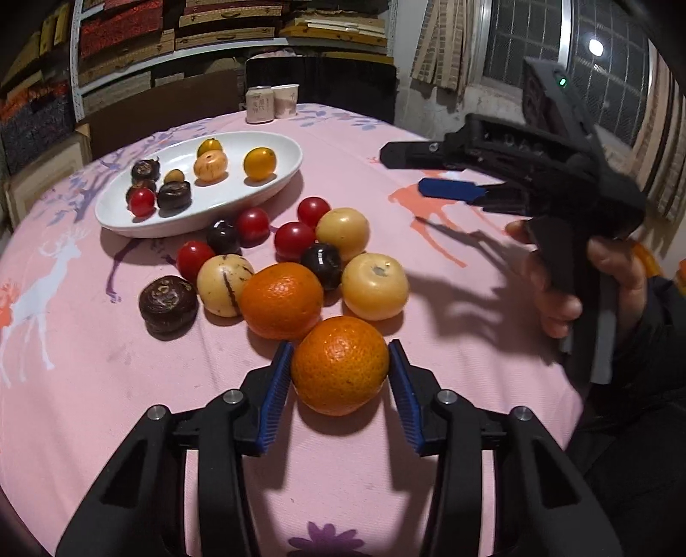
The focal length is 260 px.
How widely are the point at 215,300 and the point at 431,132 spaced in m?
1.797

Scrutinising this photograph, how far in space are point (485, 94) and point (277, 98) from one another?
1.270 meters

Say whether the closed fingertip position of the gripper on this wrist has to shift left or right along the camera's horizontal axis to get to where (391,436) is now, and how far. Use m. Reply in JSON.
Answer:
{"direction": "right", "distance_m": 0.026}

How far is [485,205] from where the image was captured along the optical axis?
0.666ft

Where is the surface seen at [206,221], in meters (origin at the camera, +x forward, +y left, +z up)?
(0.191, 0.107, 0.049)

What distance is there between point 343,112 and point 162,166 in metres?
0.470

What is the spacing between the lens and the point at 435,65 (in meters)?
1.071

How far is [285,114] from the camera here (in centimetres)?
54.0

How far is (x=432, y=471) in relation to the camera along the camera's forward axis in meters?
0.098

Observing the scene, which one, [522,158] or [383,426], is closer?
[522,158]

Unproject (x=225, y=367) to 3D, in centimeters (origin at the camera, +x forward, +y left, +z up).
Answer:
(13.4, 6.4, -4.8)

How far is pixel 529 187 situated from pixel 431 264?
10.4 cm

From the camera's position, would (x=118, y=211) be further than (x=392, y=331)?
Yes

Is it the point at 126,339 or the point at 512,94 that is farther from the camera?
the point at 512,94

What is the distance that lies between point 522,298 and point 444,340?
94 mm

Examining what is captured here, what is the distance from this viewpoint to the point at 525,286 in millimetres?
192

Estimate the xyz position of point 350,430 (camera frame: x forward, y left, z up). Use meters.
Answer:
(0.115, -0.005, -0.073)

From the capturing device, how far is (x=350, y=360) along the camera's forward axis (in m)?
0.099

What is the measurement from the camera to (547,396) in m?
0.120

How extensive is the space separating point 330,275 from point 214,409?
0.109m

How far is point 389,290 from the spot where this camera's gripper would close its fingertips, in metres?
0.046

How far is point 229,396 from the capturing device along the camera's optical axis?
7.6 cm

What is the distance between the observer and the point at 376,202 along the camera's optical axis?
267 millimetres

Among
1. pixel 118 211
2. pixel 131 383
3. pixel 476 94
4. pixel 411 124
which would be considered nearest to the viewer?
pixel 131 383

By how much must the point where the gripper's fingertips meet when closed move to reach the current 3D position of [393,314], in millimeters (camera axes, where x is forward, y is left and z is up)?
(22, -33, 16)

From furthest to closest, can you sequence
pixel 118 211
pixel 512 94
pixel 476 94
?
pixel 476 94 > pixel 512 94 > pixel 118 211

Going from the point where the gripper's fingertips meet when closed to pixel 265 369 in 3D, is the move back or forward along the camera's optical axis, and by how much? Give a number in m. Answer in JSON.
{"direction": "back", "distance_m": 0.034}
